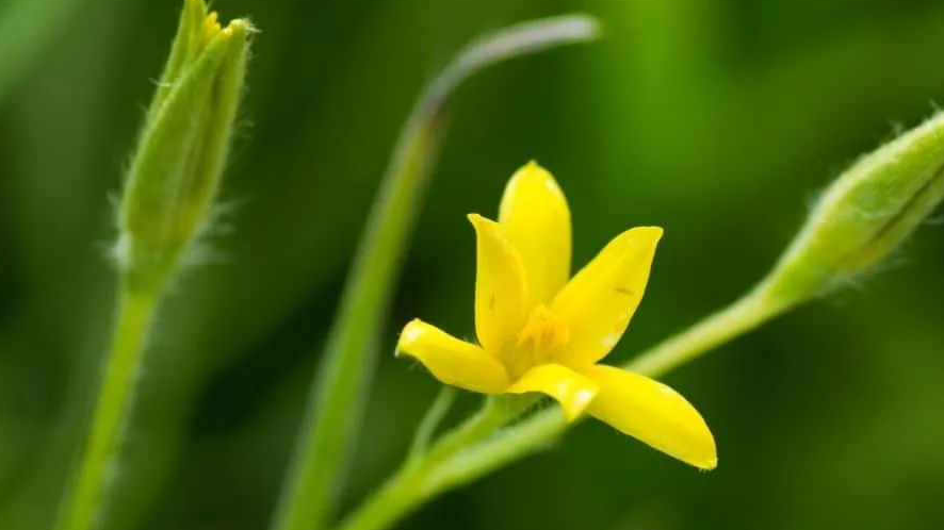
est. distance the yellow flower at (558, 323) to the flower stalk at (142, 283) (m): 0.02
the yellow flower at (558, 323) distance to camera (m): 0.08
Euclidean the bud sheath at (885, 199)–the point at (191, 177) (m): 0.03
estimated depth of the bud sheath at (885, 199) (m): 0.09
camera-to-flower stalk at (142, 283) distance (m): 0.09
estimated depth of the yellow petal at (538, 230) (m): 0.08
camera depth of the hairy green bud at (182, 142) (m): 0.09
